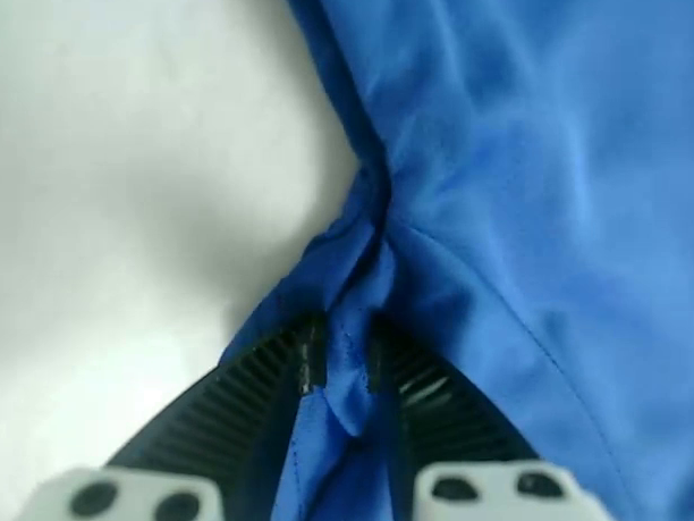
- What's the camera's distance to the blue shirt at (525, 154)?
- 0.12 metres.
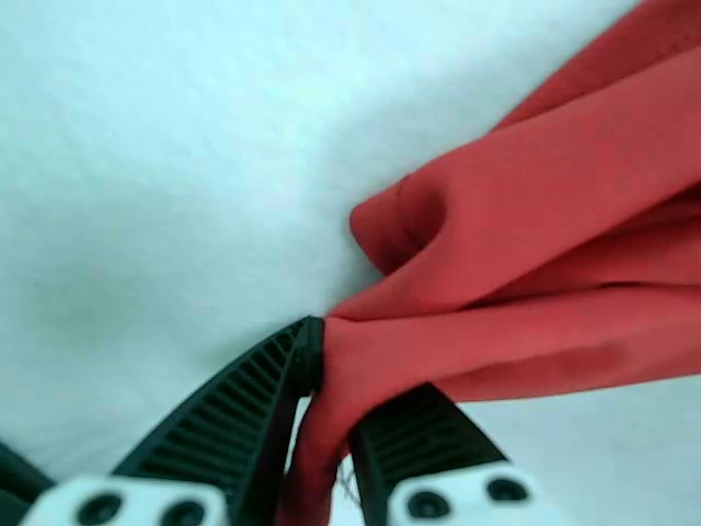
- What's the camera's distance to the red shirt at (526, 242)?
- 0.10 metres.
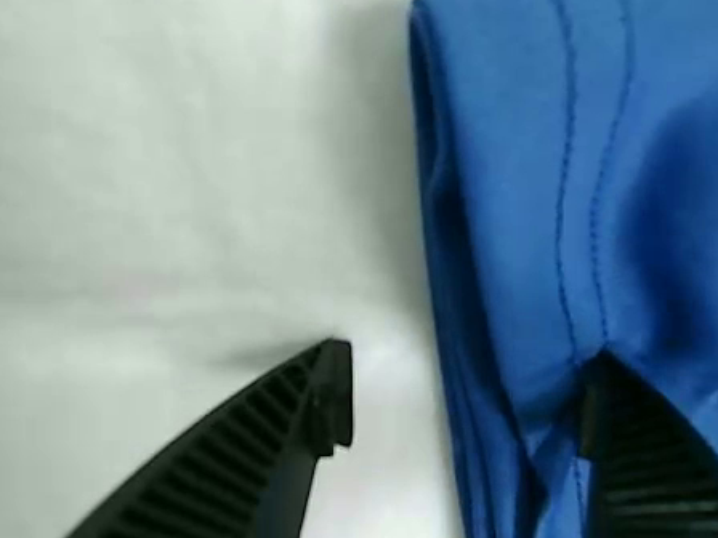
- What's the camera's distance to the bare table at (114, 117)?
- 0.11 metres.
